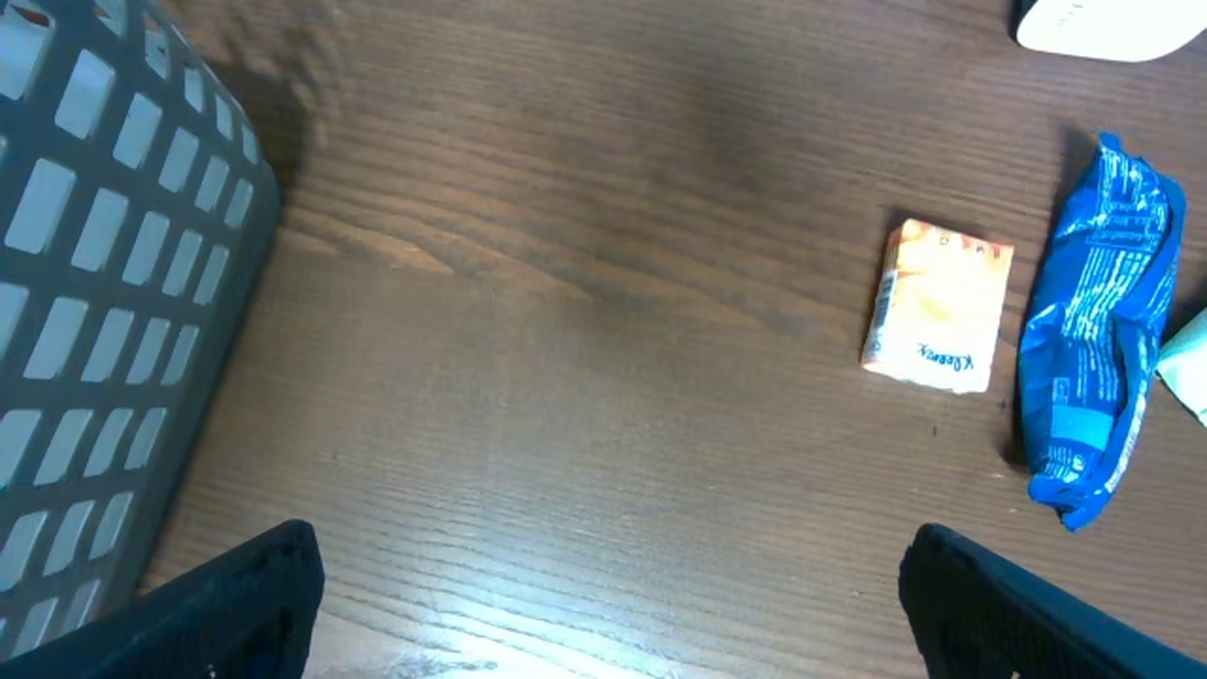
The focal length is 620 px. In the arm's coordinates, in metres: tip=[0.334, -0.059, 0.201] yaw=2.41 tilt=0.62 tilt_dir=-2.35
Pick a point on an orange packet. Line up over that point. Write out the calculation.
Orange packet: pixel (936, 319)
Spot straight below the gripper: (591, 480)
Offset right in the image ≈ 0.163 m
Offset up in the image ≈ 0.078 m
Image right, in the arm's axes = (cos(yaw), sin(yaw)) = (cos(2.41), sin(2.41)) = (-0.744, 0.668)
Image up, in the arm's axes = (-sin(yaw), cos(yaw)) = (-0.668, -0.744)
Move = offset right * image right + offset up * image up = 0.163 * (-0.744, 0.668) + 0.078 * (-0.668, -0.744) = (-0.173, 0.051) m
New position = tip + move = (0.334, -0.059) + (-0.173, 0.051) = (0.161, -0.008) m
Distance to move = sqrt((-0.173)^2 + 0.051^2) = 0.180 m
Lined up before the move (within 0.02 m)? 0.180 >= 0.02, so no
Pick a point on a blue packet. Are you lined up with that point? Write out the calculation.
Blue packet: pixel (1104, 291)
Spot straight below the gripper: (591, 480)
Offset right in the image ≈ 0.251 m
Offset up in the image ≈ 0.094 m
Image right, in the arm's axes = (cos(yaw), sin(yaw)) = (cos(2.41), sin(2.41)) = (-0.744, 0.668)
Image up, in the arm's axes = (-sin(yaw), cos(yaw)) = (-0.668, -0.744)
Move = offset right * image right + offset up * image up = 0.251 * (-0.744, 0.668) + 0.094 * (-0.668, -0.744) = (-0.250, 0.098) m
New position = tip + move = (0.334, -0.059) + (-0.250, 0.098) = (0.084, 0.039) m
Distance to move = sqrt((-0.250)^2 + 0.098^2) = 0.269 m
Lined up (within 0.02 m)? 0.269 >= 0.02, so no
